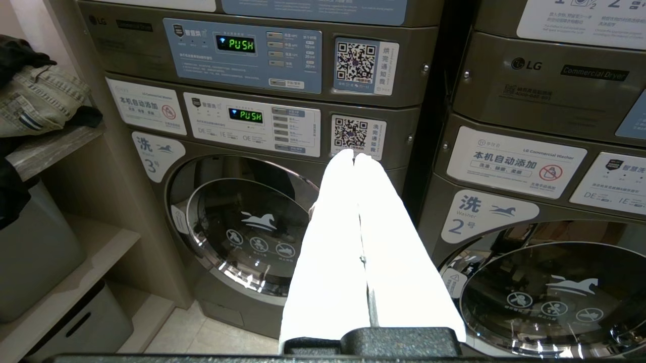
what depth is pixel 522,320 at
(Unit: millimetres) 823 millimetres
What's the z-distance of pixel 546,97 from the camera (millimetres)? 483 millimetres
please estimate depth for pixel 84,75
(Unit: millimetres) 708 millimetres
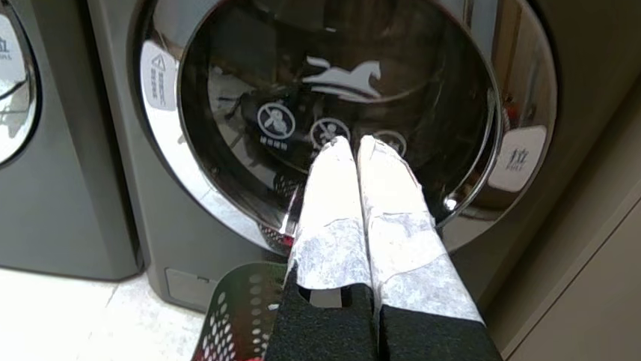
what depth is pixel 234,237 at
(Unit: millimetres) 832 millimetres
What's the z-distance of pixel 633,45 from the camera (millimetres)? 519 millimetres
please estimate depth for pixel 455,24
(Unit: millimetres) 521 millimetres
